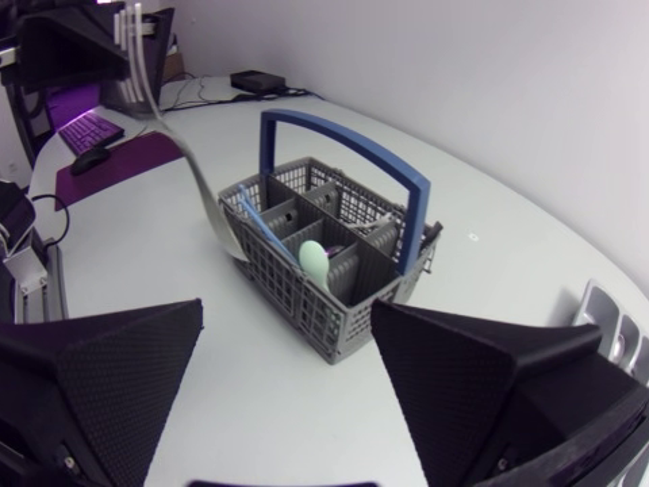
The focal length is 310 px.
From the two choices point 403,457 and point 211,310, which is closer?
point 403,457

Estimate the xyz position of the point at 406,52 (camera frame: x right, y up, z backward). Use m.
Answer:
(0.234, 0.505, -0.690)

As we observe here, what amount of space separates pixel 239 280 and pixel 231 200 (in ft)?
0.363

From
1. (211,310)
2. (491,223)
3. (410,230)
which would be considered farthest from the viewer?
(491,223)

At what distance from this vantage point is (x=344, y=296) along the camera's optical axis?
0.338 m

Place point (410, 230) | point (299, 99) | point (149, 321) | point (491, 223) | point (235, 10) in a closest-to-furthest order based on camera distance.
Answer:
point (149, 321) < point (410, 230) < point (491, 223) < point (299, 99) < point (235, 10)

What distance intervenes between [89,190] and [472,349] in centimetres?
75.4

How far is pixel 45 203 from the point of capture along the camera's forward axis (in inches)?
19.68

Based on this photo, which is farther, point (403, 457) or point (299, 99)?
point (299, 99)

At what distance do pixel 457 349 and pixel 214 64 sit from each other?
1.905 m

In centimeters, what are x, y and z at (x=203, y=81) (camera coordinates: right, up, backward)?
(-55.7, 76.5, -122.6)

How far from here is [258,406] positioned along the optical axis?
282mm

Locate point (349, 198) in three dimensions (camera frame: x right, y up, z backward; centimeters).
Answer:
(3.3, 5.8, -39.5)

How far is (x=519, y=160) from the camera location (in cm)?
60.6

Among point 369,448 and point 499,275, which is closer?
point 369,448

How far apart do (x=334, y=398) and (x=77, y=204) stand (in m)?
0.629

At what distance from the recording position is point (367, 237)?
0.318 meters

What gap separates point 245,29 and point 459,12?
3.335 ft

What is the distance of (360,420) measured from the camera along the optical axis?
279 mm

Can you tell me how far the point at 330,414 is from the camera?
282mm

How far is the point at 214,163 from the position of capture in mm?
636

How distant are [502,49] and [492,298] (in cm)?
53.7

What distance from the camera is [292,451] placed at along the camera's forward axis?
0.820 feet
